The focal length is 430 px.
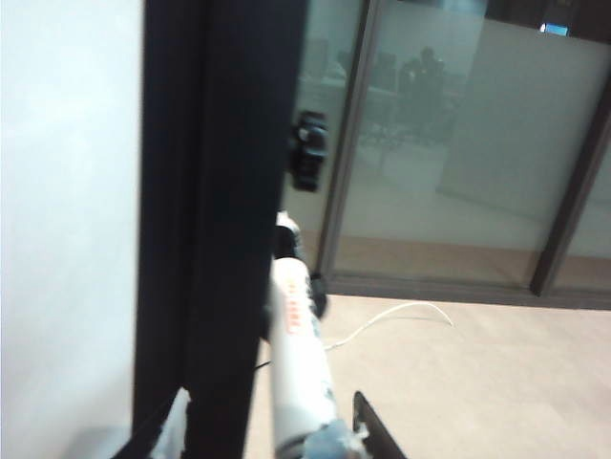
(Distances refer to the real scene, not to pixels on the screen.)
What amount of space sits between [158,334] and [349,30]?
152.1cm

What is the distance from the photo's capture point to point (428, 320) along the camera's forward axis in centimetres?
182.5

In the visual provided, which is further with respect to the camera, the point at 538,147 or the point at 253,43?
the point at 538,147

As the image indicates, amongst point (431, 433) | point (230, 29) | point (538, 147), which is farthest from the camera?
point (538, 147)

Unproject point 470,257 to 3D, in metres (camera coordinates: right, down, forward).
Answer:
(0.703, 0.131, 1.921)

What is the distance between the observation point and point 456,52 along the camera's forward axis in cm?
154.6

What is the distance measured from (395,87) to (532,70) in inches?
20.52

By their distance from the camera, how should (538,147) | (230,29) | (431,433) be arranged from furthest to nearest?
(538,147)
(431,433)
(230,29)

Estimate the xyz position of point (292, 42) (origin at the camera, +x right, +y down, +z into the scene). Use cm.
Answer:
(-0.4, -4.2, 9.9)

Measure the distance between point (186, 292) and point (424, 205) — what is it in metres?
1.735

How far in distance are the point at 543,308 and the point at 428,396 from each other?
3.336ft

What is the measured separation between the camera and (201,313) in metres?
0.121

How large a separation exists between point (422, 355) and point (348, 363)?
0.306m

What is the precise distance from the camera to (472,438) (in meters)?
1.290

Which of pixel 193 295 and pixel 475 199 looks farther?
pixel 475 199

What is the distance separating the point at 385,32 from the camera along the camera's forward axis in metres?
1.482

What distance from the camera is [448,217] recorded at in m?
1.821

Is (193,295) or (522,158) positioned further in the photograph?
(522,158)

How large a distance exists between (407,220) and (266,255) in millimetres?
1732

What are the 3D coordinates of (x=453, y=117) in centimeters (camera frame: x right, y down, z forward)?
(54.0, -41.9, 164.5)

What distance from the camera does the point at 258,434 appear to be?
1.156 meters

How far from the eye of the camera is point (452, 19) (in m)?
1.498

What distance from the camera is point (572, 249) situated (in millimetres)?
1972
